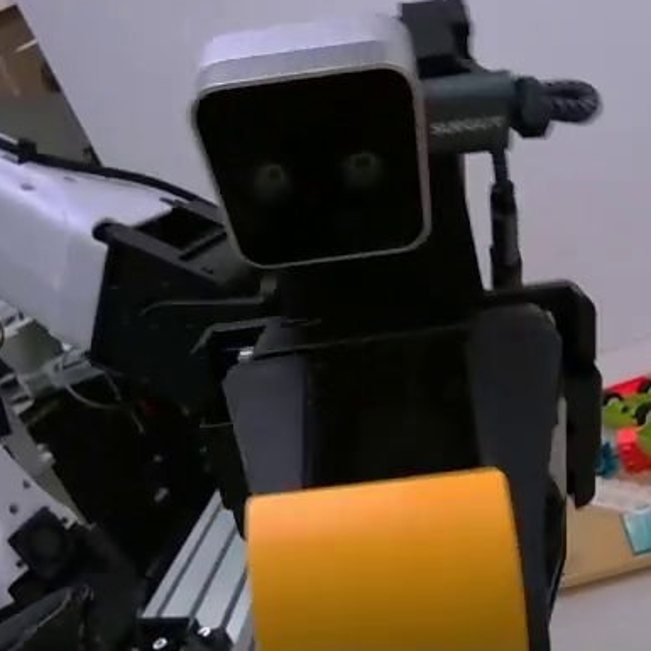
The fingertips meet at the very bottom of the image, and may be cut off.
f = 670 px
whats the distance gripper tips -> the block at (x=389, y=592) I'd put it at 2.3 cm.
